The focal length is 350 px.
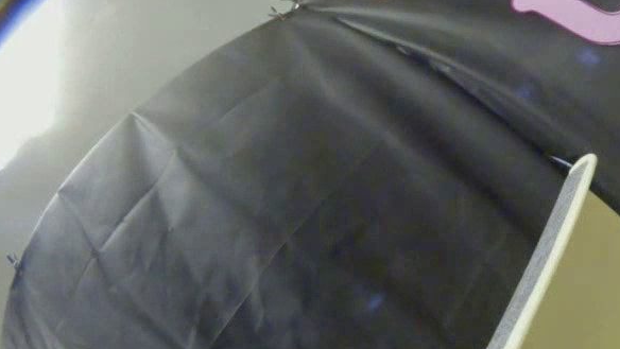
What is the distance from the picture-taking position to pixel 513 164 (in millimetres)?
856

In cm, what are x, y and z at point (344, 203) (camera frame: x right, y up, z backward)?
(8.4, -7.9, -83.9)

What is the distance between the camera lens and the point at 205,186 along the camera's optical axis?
899 mm

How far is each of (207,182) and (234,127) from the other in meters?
0.208

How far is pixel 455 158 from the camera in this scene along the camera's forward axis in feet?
3.020

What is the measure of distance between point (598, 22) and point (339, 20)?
96.3 centimetres

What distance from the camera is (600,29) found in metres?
0.563

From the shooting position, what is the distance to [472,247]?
744 mm

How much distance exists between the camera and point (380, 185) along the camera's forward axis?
865 millimetres

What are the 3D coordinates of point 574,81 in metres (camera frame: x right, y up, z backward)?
(0.637, 0.334, -0.703)

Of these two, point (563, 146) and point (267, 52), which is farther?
point (267, 52)

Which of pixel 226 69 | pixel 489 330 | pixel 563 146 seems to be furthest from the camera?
pixel 226 69

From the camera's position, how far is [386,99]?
3.475 feet

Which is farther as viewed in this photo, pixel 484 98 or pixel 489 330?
pixel 484 98

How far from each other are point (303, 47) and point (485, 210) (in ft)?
3.093

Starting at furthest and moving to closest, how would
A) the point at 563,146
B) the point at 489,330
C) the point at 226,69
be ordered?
the point at 226,69 > the point at 563,146 > the point at 489,330

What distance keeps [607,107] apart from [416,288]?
0.733m

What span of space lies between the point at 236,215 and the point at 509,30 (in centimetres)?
89.3

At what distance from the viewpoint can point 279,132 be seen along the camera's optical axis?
991mm

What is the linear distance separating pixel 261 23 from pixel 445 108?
0.945 meters

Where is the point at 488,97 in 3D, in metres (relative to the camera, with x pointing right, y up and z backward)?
(0.510, 0.296, -0.950)

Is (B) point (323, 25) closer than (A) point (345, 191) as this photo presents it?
No

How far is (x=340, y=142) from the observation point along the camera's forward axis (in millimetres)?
956
